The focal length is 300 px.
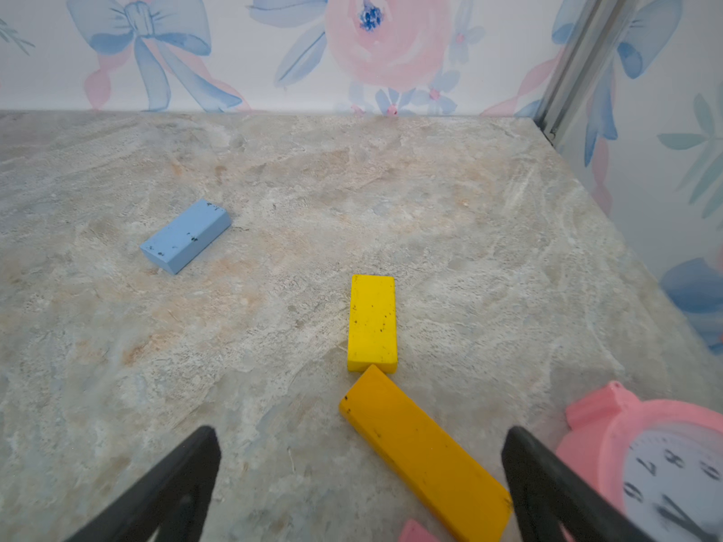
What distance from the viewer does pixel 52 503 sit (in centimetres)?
14.9

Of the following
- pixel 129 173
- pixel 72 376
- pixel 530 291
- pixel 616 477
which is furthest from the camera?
pixel 129 173

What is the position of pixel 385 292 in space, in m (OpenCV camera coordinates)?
(0.016, 0.014, 0.213)

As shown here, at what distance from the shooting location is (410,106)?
0.409 m

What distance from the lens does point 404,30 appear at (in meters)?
0.348

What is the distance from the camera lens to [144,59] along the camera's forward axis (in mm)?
356

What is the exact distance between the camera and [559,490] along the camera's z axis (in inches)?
2.71

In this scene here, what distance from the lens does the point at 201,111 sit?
39.9 centimetres

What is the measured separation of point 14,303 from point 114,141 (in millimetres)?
197

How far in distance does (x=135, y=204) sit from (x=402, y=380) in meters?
0.274

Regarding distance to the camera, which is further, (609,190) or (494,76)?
(494,76)

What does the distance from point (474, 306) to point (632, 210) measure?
22.3 cm

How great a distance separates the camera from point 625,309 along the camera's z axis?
0.766ft

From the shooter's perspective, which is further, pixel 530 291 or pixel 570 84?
pixel 570 84

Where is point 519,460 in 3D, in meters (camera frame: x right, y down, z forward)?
(0.045, 0.050, 0.086)

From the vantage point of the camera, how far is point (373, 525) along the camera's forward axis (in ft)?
0.494

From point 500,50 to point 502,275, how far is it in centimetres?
28.6
